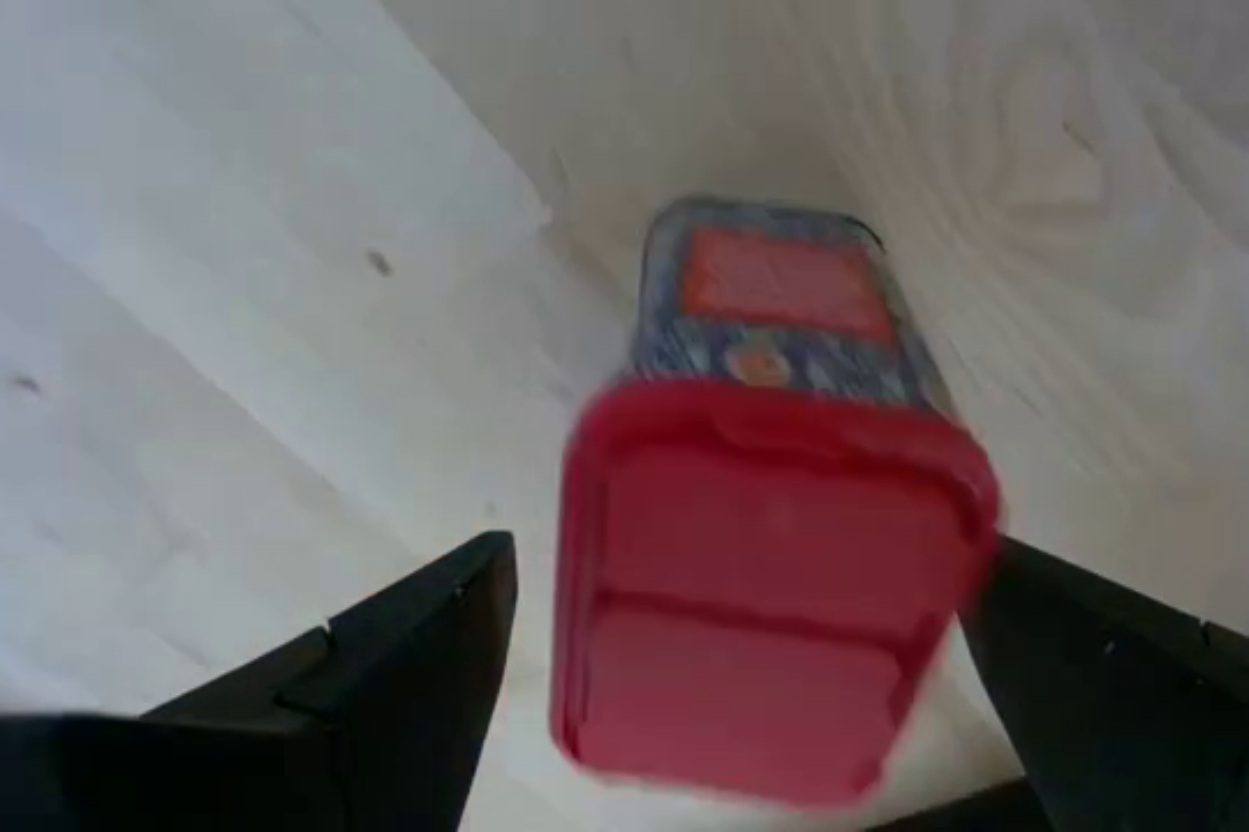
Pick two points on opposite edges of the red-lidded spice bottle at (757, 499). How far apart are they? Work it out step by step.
Physical size ≈ 4.9 cm
Endpoints: (562, 466), (993, 540)
Size in pixels = √((993 − 562)² + (540 − 466)²) = 437 px
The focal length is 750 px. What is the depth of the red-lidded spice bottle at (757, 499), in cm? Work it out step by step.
Depth = focal length × physical size ÷ size in pixels = 750 × 4.9 ÷ 437 = 8.4 cm
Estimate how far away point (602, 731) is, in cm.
10.0
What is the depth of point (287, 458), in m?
0.182
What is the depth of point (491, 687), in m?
0.095
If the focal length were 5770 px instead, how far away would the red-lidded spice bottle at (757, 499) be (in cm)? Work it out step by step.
Depth = focal length × physical size ÷ size in pixels = 5770 × 4.9 ÷ 437 = 64.7 cm
